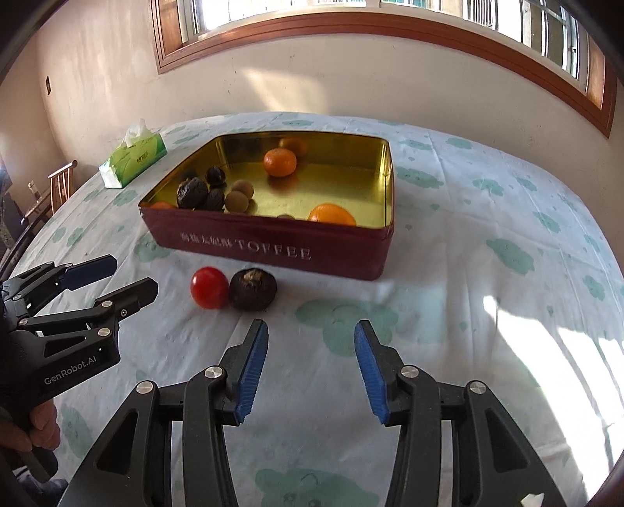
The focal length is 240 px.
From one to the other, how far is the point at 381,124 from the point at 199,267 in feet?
1.469

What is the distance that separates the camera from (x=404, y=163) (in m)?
0.306

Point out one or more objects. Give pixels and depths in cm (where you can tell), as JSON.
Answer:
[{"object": "red toffee tin", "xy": [273, 250], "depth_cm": 17.9}, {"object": "wooden chair", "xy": [59, 183]}, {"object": "red tomato", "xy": [210, 288], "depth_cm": 15.6}, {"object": "dark round fruit", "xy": [252, 289], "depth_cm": 15.8}, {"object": "green tissue pack", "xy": [133, 156], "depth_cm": 33.3}]

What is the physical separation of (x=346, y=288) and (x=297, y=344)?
0.056 metres

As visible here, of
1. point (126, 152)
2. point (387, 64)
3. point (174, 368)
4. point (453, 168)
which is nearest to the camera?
point (174, 368)

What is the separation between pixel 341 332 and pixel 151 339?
0.482ft

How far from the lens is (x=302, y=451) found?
10.6cm

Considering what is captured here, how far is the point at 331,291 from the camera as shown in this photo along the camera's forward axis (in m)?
0.177

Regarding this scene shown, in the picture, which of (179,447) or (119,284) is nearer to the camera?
(179,447)

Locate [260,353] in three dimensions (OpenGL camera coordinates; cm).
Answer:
(-2.1, -3.7, -9.5)

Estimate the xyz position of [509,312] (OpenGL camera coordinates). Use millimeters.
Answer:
(168, -40, -148)

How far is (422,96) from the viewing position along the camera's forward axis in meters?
0.442

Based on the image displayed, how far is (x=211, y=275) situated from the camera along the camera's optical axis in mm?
159

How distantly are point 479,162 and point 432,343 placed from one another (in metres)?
0.378

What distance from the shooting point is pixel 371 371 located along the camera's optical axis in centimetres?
8.2

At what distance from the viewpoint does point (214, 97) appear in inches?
24.55

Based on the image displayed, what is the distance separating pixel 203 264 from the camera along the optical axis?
0.660ft

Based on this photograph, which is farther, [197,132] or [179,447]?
[197,132]
